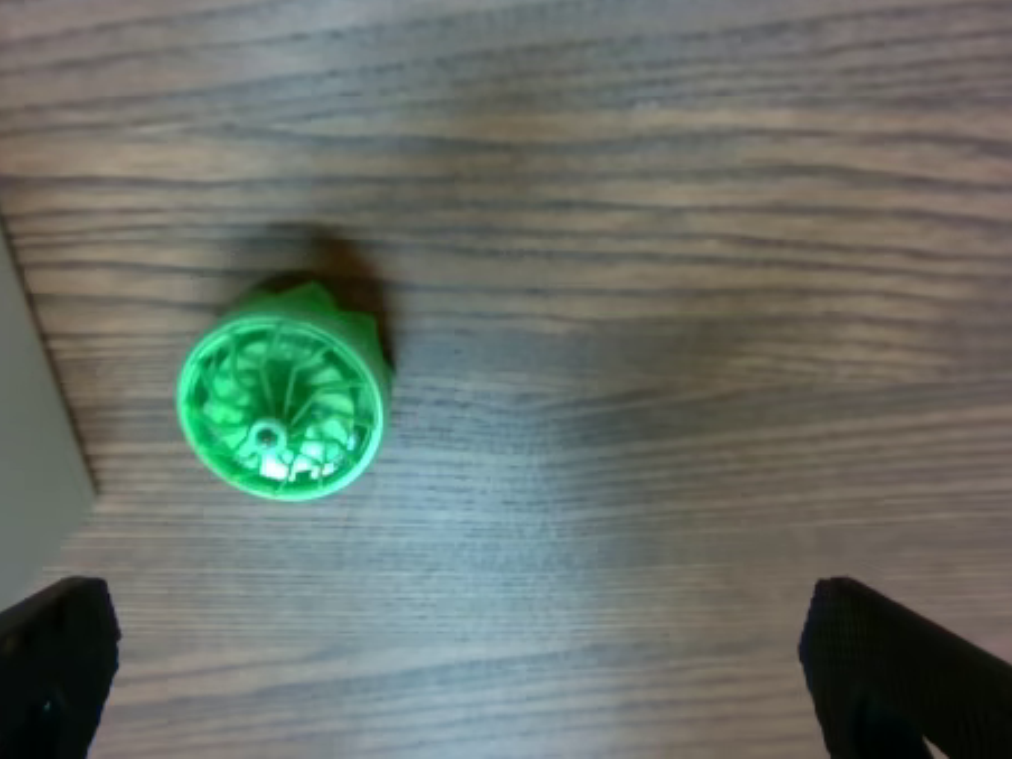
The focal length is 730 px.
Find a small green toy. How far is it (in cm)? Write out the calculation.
Position in the image: (283, 388)
Opposite edges: (201, 339), (377, 447)
Size in the image = sqrt((377 - 201)**2 + (447 - 339)**2) = 206 px
Real size ~ 4.8 cm
Distance = focal length * real size / size in the image = 730 * 4.8 / 206 = 17.0 cm
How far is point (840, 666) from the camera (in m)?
0.086
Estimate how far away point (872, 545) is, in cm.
21.3
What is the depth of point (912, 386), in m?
0.192
